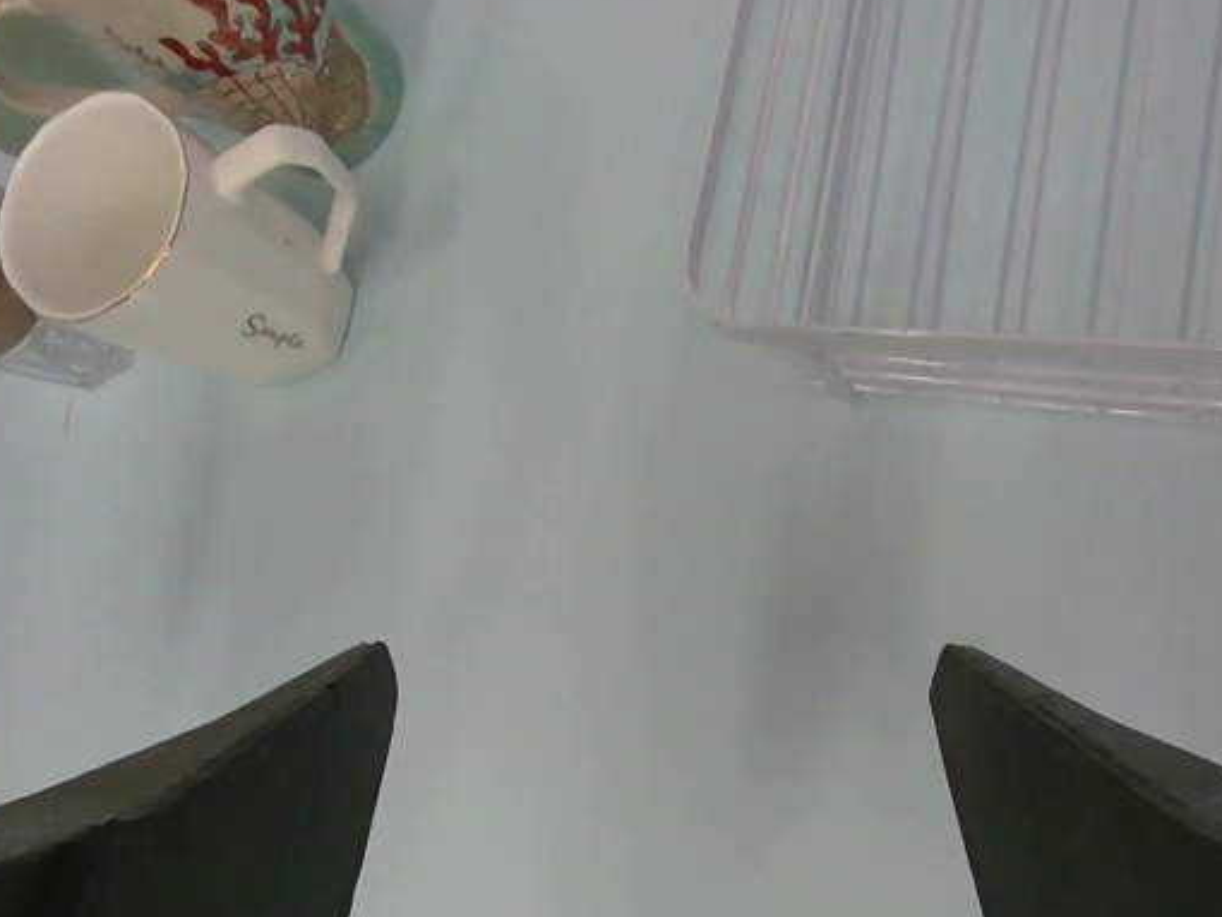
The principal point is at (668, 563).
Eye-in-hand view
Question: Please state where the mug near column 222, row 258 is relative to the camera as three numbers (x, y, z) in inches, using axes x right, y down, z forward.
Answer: -6.2, -4.3, 13.0

